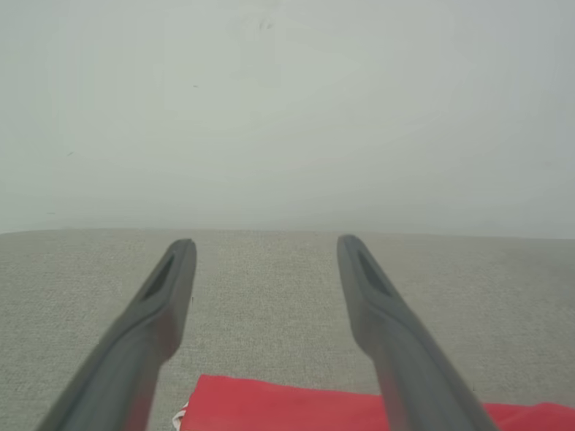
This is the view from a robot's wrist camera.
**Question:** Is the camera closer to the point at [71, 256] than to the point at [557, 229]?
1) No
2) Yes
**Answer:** 2

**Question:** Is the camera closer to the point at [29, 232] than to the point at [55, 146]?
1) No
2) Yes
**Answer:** 2

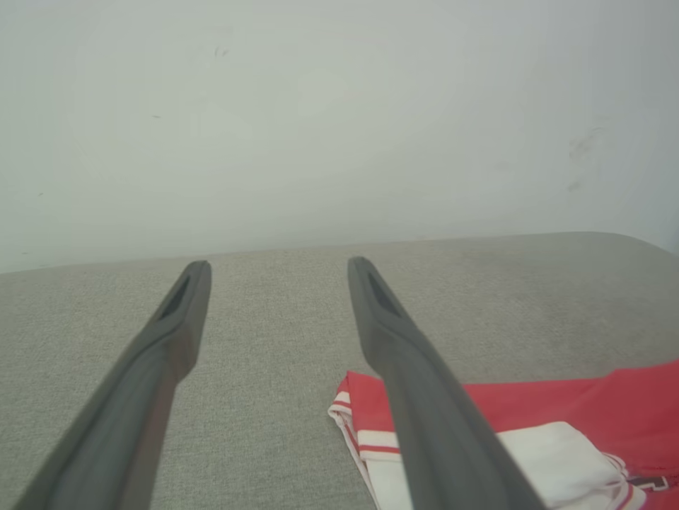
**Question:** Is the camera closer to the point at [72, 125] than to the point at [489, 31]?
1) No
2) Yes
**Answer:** 2

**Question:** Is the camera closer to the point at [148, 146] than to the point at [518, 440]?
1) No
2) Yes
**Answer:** 1

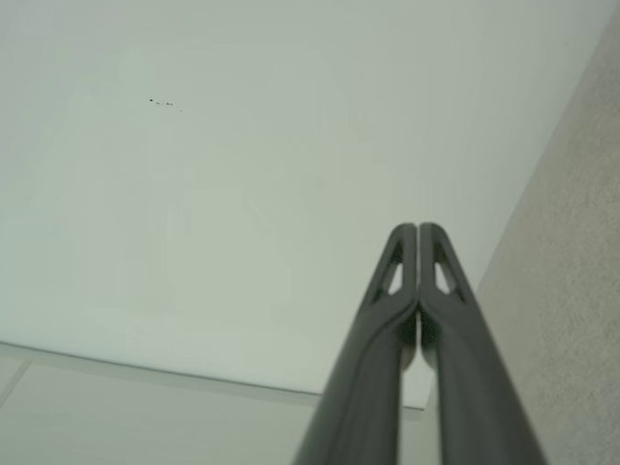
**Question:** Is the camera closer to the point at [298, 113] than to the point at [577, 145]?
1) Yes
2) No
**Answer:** 2

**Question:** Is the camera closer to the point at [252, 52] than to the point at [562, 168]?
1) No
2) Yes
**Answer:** 1

